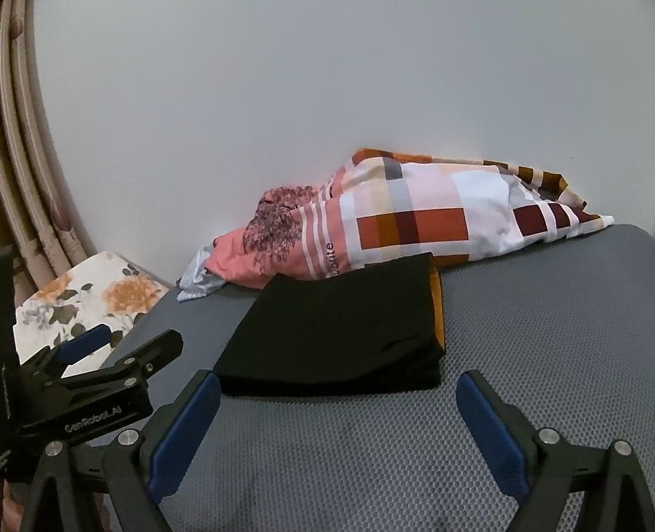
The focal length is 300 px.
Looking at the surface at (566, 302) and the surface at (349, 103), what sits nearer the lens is the surface at (566, 302).
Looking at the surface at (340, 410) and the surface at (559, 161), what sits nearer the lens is the surface at (340, 410).
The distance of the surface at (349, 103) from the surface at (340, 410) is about 53.5 centimeters.
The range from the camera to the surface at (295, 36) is 48.5 centimeters.
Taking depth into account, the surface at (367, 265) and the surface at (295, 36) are 48.4 centimeters apart.
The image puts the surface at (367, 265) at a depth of 47.1 centimeters.
